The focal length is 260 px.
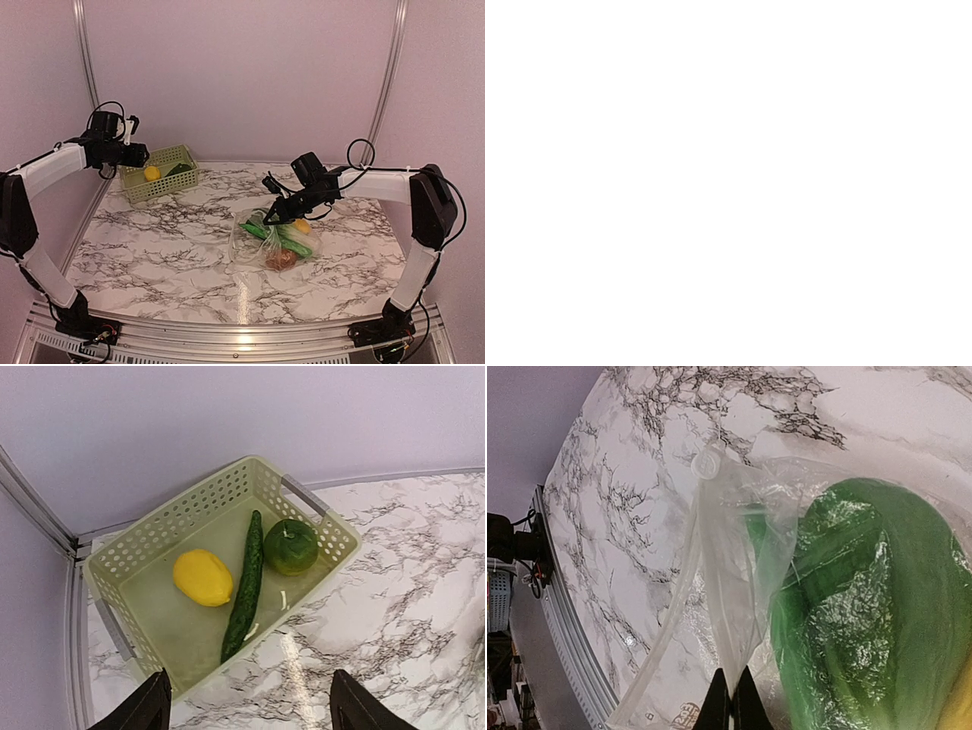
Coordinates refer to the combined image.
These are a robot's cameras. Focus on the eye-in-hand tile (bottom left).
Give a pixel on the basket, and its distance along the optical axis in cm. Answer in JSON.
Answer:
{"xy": [190, 511], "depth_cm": 35.6}

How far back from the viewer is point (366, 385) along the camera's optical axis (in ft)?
0.973

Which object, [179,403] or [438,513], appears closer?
[179,403]

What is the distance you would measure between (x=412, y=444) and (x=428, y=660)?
0.405m

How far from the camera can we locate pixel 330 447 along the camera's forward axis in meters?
0.396

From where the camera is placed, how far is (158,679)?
84 mm

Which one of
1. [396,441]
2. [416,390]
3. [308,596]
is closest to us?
[308,596]

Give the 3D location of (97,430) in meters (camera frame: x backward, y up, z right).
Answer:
(-0.273, 0.164, -0.200)

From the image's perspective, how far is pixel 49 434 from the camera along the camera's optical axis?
249 millimetres

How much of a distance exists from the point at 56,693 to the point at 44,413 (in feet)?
1.286

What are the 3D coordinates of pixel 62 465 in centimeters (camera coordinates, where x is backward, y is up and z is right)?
(-29.7, 13.0, -27.5)

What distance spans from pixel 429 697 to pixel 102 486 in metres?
0.584

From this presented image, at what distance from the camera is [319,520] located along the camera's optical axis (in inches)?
13.97

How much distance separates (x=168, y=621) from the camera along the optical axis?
0.326 m

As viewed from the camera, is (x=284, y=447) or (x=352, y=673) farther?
(x=284, y=447)

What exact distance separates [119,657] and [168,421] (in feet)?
1.068

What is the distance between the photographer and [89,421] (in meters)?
0.260

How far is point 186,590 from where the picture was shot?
11.98 inches
